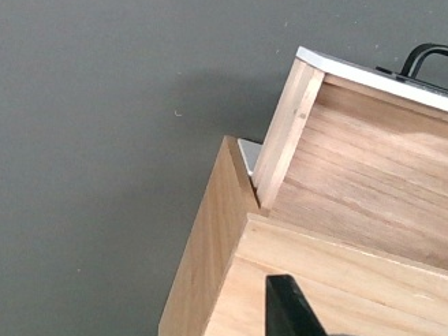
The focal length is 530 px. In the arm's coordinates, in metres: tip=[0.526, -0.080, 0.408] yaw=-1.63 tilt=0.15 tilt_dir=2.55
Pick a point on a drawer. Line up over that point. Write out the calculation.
Drawer: pixel (416, 174)
Spot straight below the gripper: (166, 84)
Offset right in the picture ≈ 0.217 m
Offset up in the picture ≈ -0.058 m
Picture right, in the arm's axes = (cos(yaw), sin(yaw)) = (cos(-1.63), sin(-1.63)) = (-0.059, -0.998)
Picture up, in the arm's axes = (-sin(yaw), cos(yaw)) = (0.998, -0.059)
Move = offset right * picture right + offset up * picture up = 0.217 * (-0.059, -0.998) + (-0.058) * (0.998, -0.059) = (-0.071, -0.213) m
New position = tip + move = (0.526, -0.080) + (-0.071, -0.213) = (0.455, -0.293) m
Distance to move = sqrt((-0.071)^2 + (-0.213)^2) = 0.225 m
Lined up already (within 0.02 m)? 0.225 >= 0.02, so no
